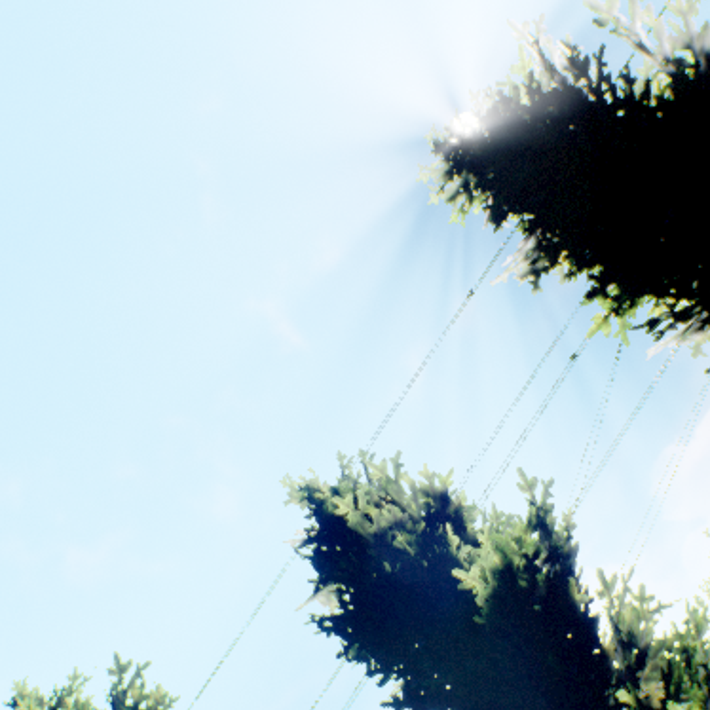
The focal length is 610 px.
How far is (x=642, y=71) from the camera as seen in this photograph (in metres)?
7.87

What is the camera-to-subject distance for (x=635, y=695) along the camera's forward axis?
12.4 feet

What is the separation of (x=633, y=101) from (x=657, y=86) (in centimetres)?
35

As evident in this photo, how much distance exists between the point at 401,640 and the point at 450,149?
22.3 ft

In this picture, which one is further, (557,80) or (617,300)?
(557,80)

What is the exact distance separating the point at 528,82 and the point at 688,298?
3286mm

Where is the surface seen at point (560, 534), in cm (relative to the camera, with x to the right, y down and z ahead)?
(227, 196, 620)

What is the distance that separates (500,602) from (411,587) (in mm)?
1028

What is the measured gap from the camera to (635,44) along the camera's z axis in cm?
674

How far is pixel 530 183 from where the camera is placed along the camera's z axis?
793 centimetres

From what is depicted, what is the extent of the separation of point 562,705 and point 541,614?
2.80 ft

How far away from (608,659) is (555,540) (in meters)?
1.41

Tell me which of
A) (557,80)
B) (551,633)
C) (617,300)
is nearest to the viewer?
(551,633)

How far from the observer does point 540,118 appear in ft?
25.4

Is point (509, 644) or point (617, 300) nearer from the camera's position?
point (509, 644)

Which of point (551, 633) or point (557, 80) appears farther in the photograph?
point (557, 80)

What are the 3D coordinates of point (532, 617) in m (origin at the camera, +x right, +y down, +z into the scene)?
(1.63, 2.39, 5.09)

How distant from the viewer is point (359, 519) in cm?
662

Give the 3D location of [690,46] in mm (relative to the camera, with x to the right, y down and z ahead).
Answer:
(3803, -3419, 6923)

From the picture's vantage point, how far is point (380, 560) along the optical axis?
6.40m

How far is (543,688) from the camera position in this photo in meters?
4.32

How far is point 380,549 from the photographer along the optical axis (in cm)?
636

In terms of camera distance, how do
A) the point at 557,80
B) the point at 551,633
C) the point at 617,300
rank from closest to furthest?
the point at 551,633 < the point at 617,300 < the point at 557,80
